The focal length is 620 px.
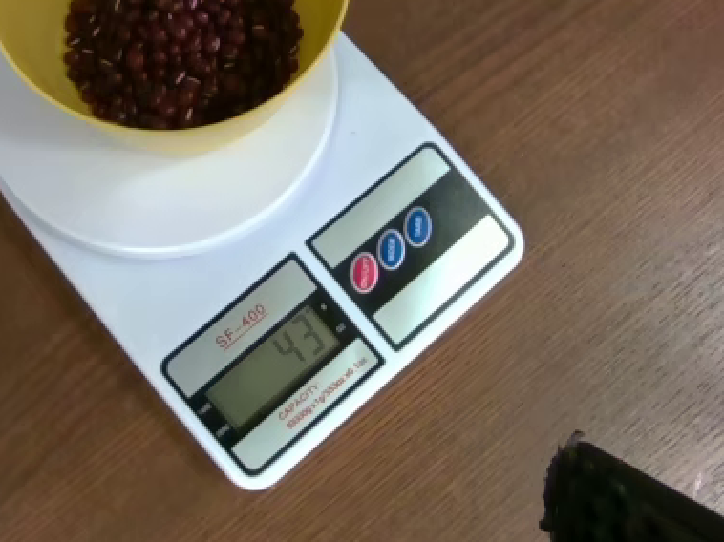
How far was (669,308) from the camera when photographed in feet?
0.935

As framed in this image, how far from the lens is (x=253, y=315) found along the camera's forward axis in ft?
0.772

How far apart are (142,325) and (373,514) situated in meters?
0.117

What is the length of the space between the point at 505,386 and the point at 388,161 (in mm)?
104

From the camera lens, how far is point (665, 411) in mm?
276

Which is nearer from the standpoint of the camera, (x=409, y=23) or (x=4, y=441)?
(x=4, y=441)

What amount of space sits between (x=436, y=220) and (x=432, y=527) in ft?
0.398

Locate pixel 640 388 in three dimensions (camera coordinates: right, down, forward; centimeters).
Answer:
(11.3, 4.8, 27.6)

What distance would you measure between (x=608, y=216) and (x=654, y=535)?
22.7 cm

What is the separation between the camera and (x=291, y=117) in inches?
9.35

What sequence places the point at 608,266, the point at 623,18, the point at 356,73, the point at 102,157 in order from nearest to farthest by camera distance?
the point at 102,157 < the point at 356,73 < the point at 608,266 < the point at 623,18

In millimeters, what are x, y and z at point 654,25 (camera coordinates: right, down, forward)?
(137, -117, 312)

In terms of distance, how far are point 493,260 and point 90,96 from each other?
6.68 inches

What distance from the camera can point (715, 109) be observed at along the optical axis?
307 mm

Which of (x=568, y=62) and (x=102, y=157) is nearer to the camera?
(x=102, y=157)

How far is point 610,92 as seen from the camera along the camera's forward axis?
301 mm

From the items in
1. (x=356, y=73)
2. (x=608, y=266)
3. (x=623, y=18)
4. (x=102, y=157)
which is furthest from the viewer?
(x=623, y=18)

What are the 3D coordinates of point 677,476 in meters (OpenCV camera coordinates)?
(0.125, 0.082, 0.272)

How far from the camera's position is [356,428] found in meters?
0.255

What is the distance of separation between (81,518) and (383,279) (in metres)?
0.151

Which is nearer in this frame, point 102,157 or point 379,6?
point 102,157

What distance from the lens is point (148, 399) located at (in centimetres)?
24.3

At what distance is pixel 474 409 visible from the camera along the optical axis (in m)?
0.264
